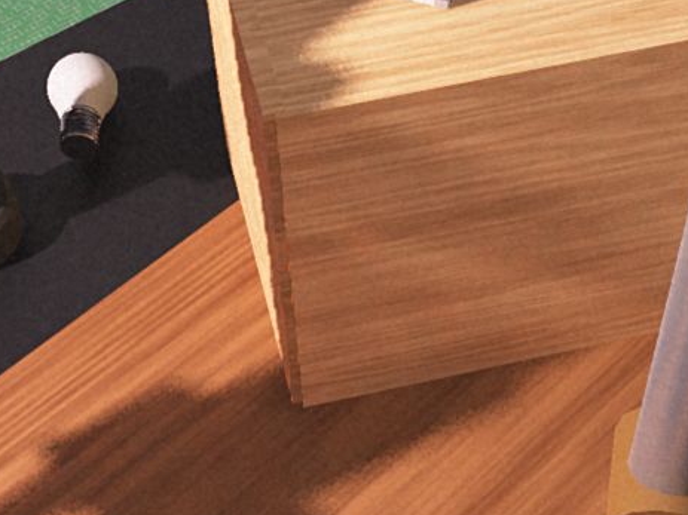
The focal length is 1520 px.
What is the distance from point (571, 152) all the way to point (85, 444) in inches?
12.70

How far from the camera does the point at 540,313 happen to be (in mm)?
858

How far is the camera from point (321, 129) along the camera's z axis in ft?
2.306

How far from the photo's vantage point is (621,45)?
713mm

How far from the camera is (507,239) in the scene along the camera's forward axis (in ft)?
2.621

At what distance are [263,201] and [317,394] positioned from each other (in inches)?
5.37

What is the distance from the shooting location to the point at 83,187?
990 mm

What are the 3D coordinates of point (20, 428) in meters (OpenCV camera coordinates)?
(-0.186, 0.098, 0.872)

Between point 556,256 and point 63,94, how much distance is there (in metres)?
0.361

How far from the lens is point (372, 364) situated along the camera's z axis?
2.814 feet

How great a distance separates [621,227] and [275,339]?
0.220 m

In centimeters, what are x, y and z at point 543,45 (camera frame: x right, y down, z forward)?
(9.3, -10.0, 71.5)

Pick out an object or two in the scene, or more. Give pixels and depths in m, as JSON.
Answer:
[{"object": "bulb", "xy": [82, 101], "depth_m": 0.989}]

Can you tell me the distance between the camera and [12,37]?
7.659 ft

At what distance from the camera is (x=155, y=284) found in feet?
3.068
